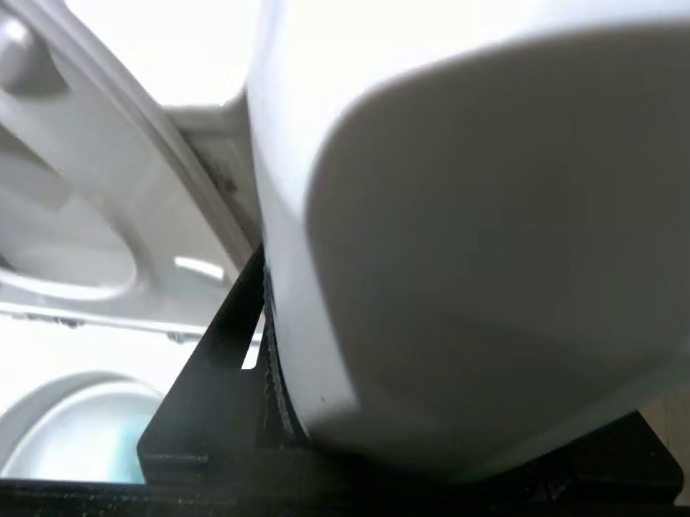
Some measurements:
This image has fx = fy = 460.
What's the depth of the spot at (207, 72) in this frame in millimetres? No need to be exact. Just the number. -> 288
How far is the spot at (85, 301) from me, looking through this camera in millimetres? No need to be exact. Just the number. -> 482
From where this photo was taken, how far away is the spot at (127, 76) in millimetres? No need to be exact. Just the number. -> 263
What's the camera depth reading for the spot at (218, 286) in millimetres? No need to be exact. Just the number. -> 427
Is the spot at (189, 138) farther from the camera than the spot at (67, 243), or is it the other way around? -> spot at (67, 243)
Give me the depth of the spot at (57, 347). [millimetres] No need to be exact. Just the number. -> 584
